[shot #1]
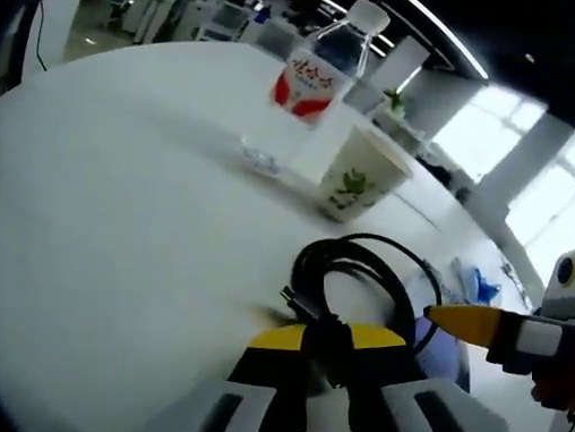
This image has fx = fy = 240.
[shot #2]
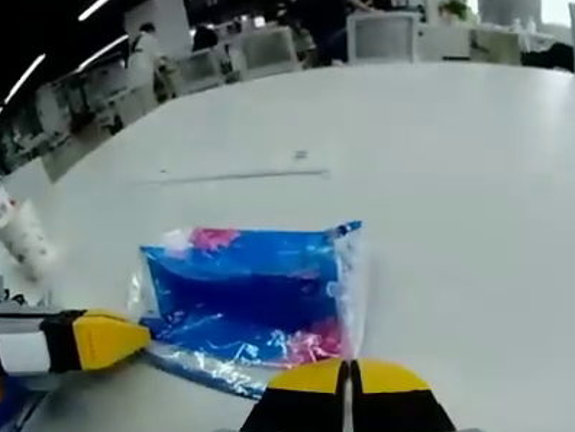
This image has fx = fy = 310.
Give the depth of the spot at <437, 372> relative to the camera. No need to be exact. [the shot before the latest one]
around 141 mm

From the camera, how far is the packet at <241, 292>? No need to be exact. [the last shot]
around 159 mm

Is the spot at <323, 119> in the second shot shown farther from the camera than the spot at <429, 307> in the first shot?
yes

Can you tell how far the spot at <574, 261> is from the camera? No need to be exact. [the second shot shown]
around 127 mm

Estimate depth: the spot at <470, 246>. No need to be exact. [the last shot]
around 167 mm

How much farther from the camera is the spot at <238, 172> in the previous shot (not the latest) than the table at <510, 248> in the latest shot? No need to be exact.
47 mm

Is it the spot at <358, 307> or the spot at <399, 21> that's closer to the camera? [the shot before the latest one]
the spot at <358, 307>

